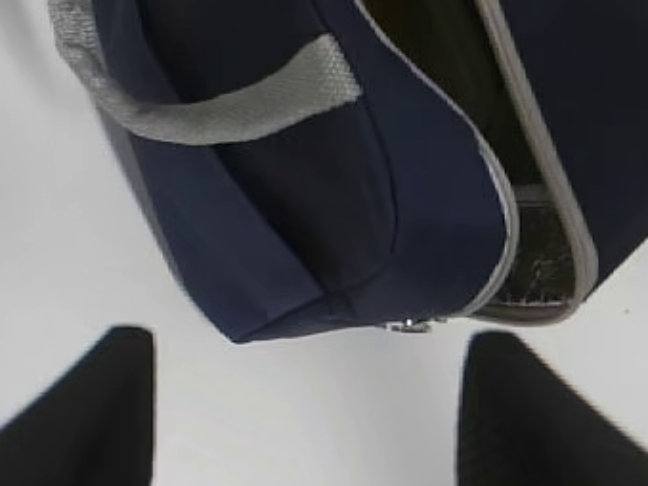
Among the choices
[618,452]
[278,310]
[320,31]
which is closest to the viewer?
[618,452]

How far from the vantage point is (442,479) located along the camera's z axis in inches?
19.37

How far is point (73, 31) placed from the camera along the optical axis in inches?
14.23

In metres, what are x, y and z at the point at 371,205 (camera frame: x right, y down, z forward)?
(0.014, -0.011, 0.278)

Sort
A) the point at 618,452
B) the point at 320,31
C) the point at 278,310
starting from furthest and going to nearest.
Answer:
the point at 278,310 → the point at 320,31 → the point at 618,452

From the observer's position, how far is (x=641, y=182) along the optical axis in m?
0.31

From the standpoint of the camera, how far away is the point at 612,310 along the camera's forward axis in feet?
1.75

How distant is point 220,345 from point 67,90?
144 mm

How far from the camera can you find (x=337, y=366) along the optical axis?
0.48 m

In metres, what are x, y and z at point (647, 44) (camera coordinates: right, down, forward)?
(0.107, -0.066, 0.313)

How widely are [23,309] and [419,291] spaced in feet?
0.72

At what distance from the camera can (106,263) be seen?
448 mm

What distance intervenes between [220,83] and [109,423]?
0.741 feet

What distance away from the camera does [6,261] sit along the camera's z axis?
0.43 meters

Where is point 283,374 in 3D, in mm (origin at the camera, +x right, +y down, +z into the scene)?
(-20, 64, 470)

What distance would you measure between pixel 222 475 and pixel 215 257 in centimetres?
12.8

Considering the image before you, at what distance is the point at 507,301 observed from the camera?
1.048ft

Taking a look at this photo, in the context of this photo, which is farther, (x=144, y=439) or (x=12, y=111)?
(x=12, y=111)

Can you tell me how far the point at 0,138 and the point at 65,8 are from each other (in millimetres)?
105

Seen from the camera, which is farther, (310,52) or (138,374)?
(310,52)

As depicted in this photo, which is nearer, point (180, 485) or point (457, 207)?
point (457, 207)

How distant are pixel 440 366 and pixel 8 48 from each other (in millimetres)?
269

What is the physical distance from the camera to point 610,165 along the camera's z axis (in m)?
0.30
